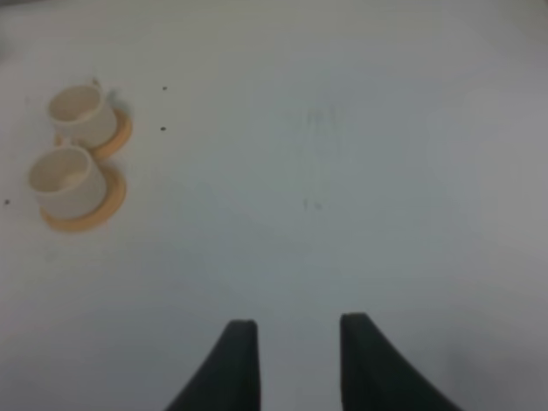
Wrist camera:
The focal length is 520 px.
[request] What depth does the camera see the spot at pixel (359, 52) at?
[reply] Estimated at 60 centimeters.
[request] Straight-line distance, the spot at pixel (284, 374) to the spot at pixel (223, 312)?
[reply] Roughly 7 centimeters in a straight line.
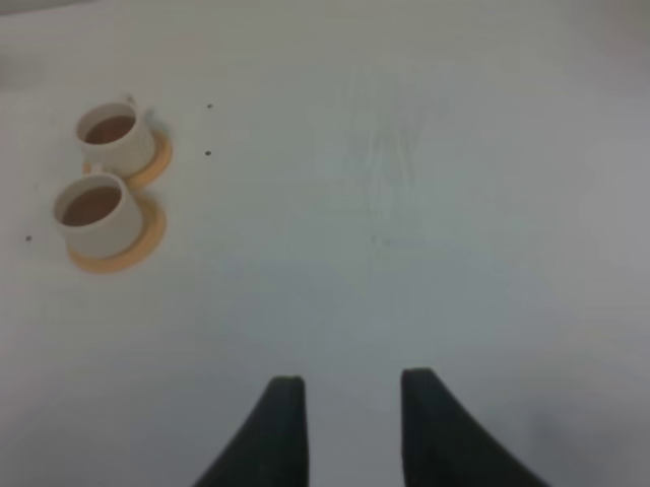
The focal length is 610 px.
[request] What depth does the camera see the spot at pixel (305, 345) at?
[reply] Estimated at 42 centimeters.
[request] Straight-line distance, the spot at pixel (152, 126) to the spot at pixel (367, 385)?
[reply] Roughly 34 centimeters in a straight line.
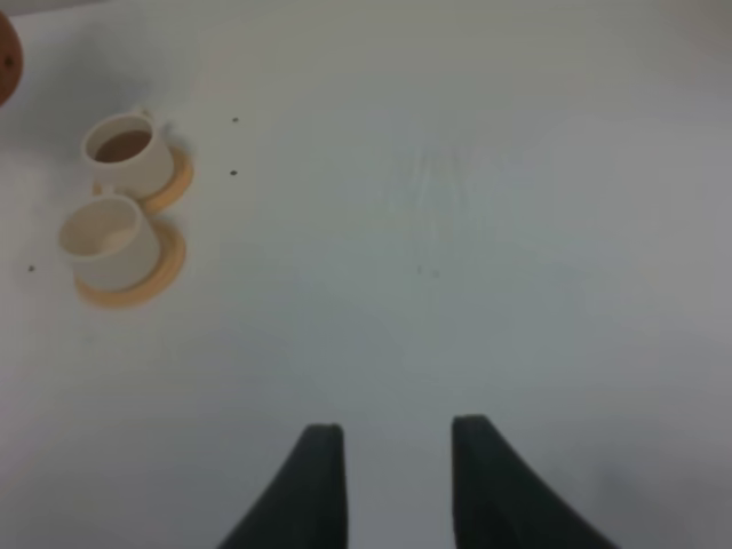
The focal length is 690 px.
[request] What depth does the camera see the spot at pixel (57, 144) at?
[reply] Estimated at 60 centimeters.
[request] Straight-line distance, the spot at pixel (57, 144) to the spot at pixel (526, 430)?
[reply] Roughly 46 centimeters in a straight line.
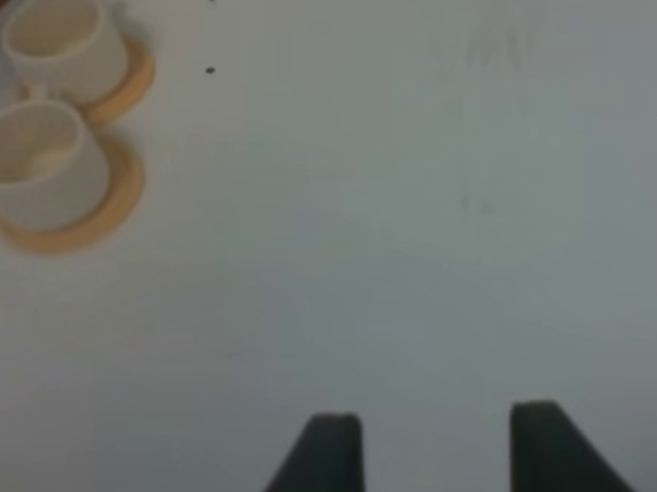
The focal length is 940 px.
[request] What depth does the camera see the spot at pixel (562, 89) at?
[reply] Estimated at 50 centimeters.
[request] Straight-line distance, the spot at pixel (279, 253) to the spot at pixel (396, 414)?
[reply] Roughly 11 centimeters in a straight line.
